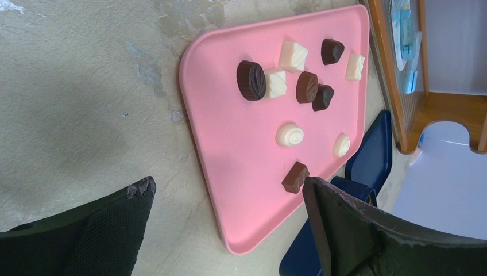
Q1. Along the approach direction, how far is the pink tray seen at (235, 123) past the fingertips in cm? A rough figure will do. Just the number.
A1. 8

